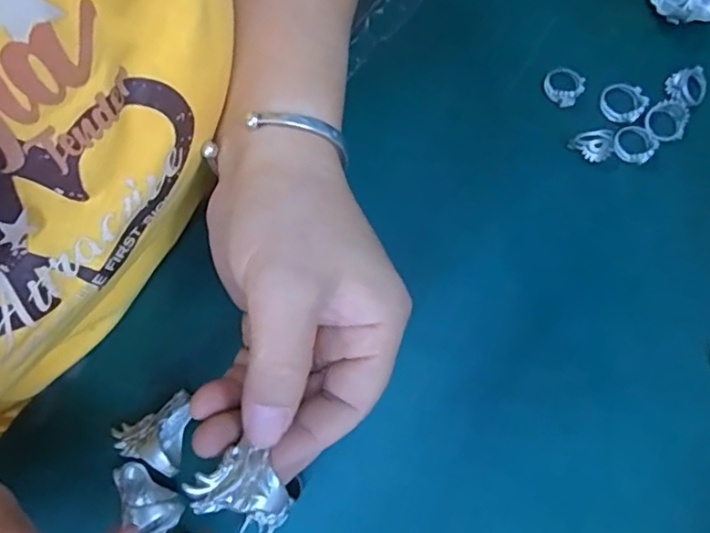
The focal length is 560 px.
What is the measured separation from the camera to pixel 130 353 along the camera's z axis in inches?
11.23

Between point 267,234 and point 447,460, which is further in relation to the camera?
point 447,460

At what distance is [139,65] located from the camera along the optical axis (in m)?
0.178

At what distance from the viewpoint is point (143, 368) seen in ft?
0.927

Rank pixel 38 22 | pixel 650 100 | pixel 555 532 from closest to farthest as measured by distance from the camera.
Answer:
pixel 38 22, pixel 555 532, pixel 650 100

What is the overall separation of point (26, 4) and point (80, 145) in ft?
0.153

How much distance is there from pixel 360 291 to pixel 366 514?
0.143 m

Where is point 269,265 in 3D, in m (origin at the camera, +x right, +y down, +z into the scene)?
(-0.027, 0.000, 0.174)

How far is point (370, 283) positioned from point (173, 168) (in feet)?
0.283

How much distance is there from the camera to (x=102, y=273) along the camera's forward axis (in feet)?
0.695

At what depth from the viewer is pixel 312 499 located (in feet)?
0.908

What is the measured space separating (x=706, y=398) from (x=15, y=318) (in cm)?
31.6

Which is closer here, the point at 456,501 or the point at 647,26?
the point at 456,501

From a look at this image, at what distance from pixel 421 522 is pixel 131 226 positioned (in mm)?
195

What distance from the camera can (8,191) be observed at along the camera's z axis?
0.570 feet

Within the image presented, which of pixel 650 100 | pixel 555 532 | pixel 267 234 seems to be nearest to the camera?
pixel 267 234

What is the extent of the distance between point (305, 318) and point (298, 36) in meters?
0.110

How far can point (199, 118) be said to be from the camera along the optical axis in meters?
0.205

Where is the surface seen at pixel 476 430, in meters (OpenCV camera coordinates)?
(0.062, 0.084, 0.287)

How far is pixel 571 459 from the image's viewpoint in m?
0.282

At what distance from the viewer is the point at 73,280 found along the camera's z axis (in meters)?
0.206

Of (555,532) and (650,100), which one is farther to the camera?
(650,100)

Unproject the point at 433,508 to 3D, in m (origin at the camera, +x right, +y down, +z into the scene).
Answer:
(0.039, 0.120, 0.278)
